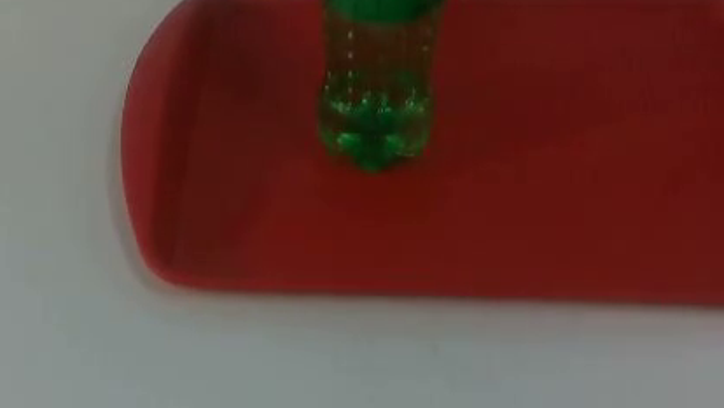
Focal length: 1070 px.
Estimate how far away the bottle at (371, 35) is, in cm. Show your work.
Real size ≈ 5.3 cm
Edge pixels: (325, 35), (434, 37)
Apparent size = √((434 − 325)² + (37 − 35)²) = 109 px
Distance = focal length × real size / apparent size = 1070 × 5.3 / 109 = 52.0 cm
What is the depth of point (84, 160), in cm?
59.7
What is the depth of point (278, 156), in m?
0.587
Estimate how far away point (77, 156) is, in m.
0.599
